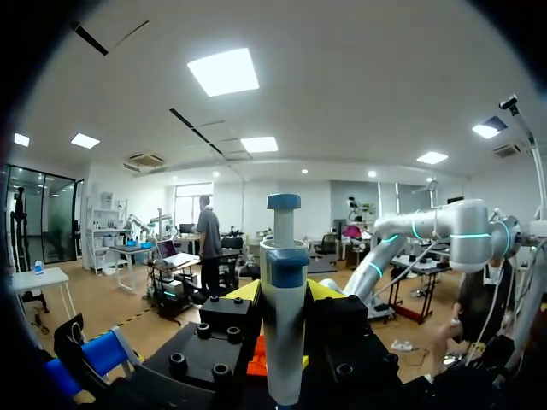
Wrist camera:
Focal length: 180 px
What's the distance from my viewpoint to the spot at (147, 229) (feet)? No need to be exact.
around 7 feet
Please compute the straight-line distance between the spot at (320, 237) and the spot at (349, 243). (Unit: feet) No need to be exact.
around 3 feet
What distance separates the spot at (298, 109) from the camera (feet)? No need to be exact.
around 7 feet
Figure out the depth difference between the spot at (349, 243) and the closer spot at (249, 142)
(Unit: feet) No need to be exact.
around 6 feet
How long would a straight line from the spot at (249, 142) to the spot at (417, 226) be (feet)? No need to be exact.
around 10 feet
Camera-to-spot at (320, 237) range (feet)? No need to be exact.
around 17 feet
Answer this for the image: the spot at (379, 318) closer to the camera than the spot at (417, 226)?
no
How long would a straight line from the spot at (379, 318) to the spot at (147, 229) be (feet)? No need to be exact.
around 11 feet
